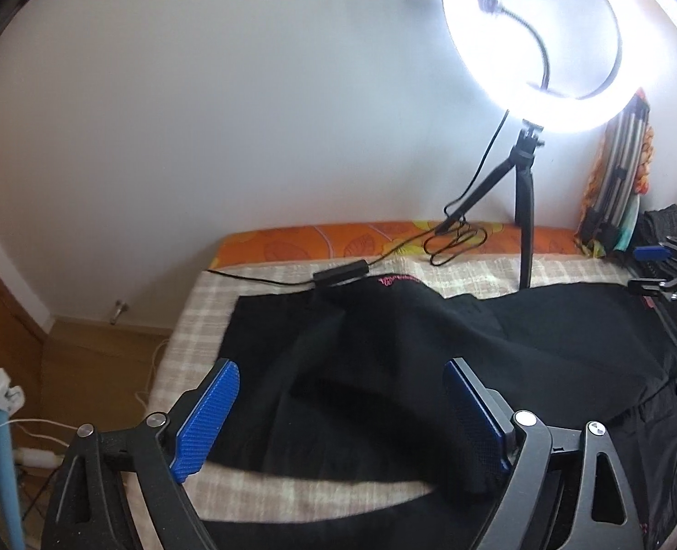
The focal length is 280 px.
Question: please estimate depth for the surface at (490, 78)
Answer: Roughly 7.7 inches.

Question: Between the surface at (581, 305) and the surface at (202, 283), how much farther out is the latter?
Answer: 4.2 inches more distance.

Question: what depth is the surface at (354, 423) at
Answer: Maybe 8.8 inches.

